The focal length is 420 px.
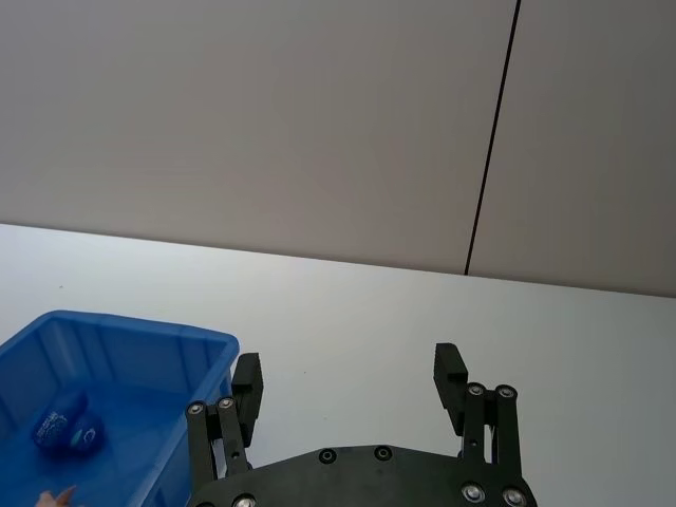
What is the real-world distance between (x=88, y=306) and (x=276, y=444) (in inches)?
11.74

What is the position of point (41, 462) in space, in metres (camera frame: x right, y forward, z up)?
(-0.220, 0.308, -0.156)

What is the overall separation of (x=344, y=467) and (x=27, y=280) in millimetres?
572

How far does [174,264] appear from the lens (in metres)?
0.57

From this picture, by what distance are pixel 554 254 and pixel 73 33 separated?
0.67 metres

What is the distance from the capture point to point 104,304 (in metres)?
0.49

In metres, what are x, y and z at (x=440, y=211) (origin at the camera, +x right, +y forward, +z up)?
(0.135, 0.536, 0.054)

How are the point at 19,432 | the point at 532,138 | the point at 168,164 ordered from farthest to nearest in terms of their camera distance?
the point at 168,164 > the point at 532,138 > the point at 19,432

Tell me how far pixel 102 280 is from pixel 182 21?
0.33 m

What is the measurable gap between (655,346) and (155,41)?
0.67 metres

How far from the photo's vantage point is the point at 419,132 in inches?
19.44

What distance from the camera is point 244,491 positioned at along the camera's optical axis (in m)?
0.11

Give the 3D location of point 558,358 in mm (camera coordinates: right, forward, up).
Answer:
(228, 425, -108)

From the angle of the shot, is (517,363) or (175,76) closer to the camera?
(517,363)

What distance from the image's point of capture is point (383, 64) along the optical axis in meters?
0.47

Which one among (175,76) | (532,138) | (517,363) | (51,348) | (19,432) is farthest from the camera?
(175,76)

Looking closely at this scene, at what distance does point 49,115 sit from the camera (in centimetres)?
57.1

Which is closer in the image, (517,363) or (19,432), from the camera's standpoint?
(19,432)

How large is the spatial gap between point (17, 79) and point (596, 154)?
2.413ft

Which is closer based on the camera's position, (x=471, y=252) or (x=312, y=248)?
(x=471, y=252)

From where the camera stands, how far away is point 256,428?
34.8 cm

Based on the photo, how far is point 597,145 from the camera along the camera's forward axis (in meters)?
0.46

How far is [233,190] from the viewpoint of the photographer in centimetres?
57.8
